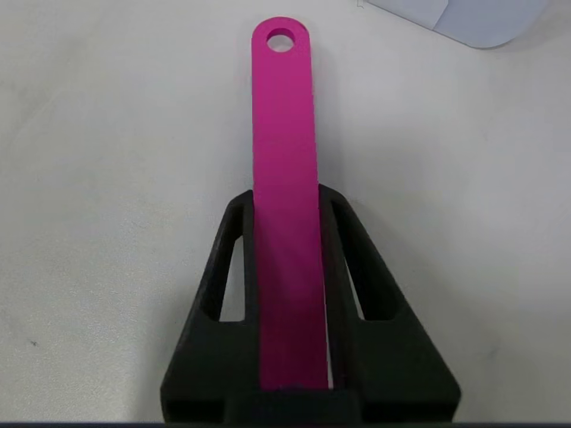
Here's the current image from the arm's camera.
Q1. How much extra depth does pixel [410, 63] have over pixel [55, 293]?
A: 32 mm
B: 59 mm
A1. A

Q2. How much extra depth does pixel [483, 112] have over the pink strip at [283, 119]? (Unit: mm) A rough figure will do.
A2. 21 mm

Q3. How much extra depth does pixel [414, 24] have over pixel [60, 245]?
A: 19 mm
B: 102 mm
C: 58 mm
D: 33 mm
A3. D

